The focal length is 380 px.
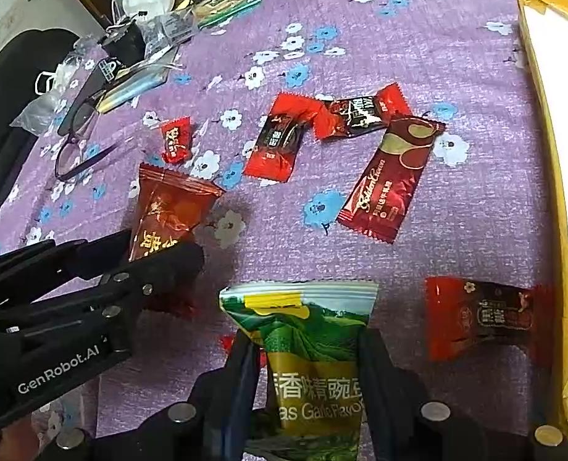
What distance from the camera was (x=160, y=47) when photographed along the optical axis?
1.382ft

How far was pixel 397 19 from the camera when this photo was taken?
288 mm

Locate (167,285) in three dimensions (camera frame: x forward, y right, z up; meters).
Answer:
(0.166, -0.053, -0.025)

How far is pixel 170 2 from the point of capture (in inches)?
19.90

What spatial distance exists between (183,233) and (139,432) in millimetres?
123

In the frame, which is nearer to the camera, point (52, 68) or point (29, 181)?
point (29, 181)

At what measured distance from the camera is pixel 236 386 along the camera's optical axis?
0.089m

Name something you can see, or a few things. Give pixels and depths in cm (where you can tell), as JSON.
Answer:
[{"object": "yellow box", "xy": [563, 194]}, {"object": "green pea snack packet", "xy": [310, 349], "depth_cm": 10.9}]

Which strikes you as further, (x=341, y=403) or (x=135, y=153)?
(x=135, y=153)

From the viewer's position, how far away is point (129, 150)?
0.354 m

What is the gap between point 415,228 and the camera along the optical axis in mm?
192

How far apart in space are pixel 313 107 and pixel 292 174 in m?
0.050

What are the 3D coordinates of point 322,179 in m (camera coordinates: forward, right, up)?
(0.234, 0.024, 0.032)

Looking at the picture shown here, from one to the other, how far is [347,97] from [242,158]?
89mm

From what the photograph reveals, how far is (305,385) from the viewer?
0.107 meters

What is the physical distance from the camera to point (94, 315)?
122mm

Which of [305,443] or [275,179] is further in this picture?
[275,179]

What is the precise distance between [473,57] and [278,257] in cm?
20.1
